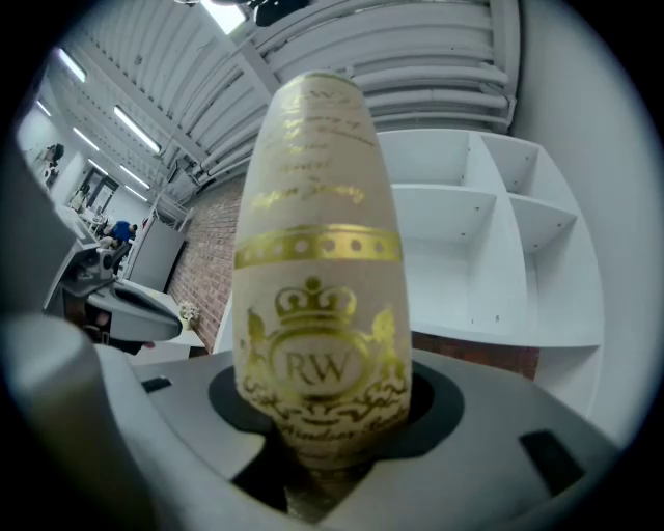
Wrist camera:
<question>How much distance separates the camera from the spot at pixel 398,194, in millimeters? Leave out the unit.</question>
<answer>373</answer>
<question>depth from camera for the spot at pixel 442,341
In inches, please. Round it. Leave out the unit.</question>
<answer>17</answer>
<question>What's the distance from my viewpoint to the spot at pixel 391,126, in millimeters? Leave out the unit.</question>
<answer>918</answer>
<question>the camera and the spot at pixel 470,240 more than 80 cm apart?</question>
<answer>No</answer>
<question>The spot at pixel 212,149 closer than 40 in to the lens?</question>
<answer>No</answer>
